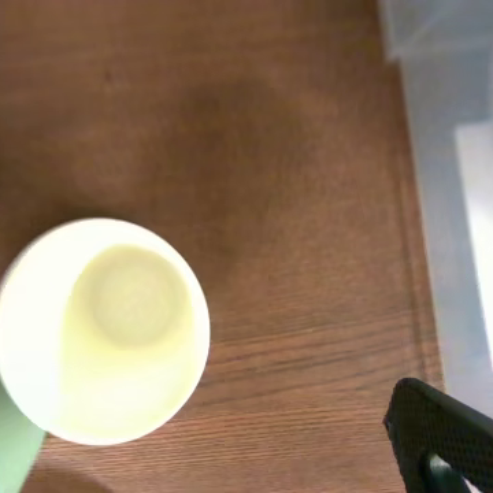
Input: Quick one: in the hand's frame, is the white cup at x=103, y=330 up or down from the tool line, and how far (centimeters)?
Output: The up/down offset of the white cup at x=103, y=330 from the tool axis, in the gripper's frame, is 7.3 cm down.
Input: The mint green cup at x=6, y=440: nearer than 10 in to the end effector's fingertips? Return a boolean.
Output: True
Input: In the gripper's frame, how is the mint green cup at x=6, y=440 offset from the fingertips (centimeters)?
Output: Shift 7.1 cm to the left, 7.7 cm down and 5.6 cm forward.
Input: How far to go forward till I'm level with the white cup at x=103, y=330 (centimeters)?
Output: 12.4 cm from the fingertips.
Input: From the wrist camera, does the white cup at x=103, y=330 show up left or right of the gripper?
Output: Left, judging by the image.
